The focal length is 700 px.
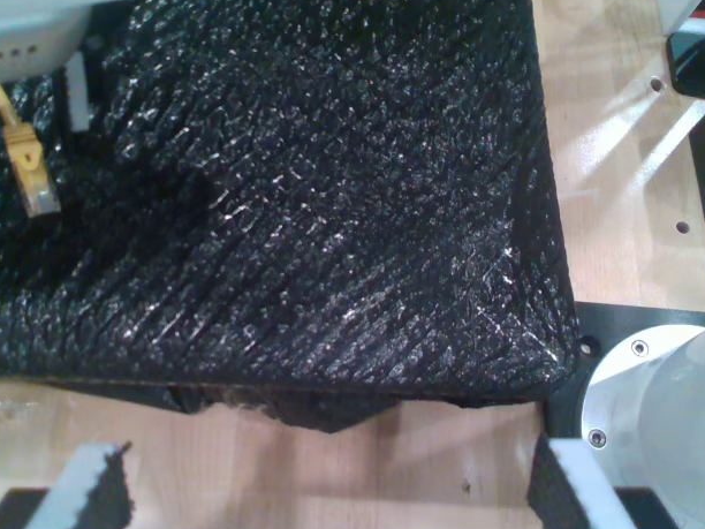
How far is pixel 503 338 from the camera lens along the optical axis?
265mm

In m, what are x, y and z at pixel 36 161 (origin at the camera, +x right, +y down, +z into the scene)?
(-0.116, -0.038, 0.259)

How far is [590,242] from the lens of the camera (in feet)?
1.288

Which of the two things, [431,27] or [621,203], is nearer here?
[431,27]

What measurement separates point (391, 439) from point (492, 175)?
0.441ft

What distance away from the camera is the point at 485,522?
32.7 cm

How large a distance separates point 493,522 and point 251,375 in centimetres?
15.0

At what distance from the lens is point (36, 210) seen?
263mm

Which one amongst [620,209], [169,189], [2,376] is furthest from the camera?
[620,209]

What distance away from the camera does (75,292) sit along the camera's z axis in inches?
10.07

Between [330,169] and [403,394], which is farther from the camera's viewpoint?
[330,169]

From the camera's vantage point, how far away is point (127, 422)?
13.02 inches

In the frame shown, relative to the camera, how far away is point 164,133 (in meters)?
0.285

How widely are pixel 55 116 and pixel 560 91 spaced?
29.1 cm

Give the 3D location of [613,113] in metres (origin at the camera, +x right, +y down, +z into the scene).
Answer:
(0.158, -0.091, 0.430)

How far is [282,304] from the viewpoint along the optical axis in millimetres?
262

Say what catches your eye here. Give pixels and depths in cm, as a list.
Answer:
- pale wooden bench [358, 450]: 33.4 cm

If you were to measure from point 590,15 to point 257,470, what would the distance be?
350 mm
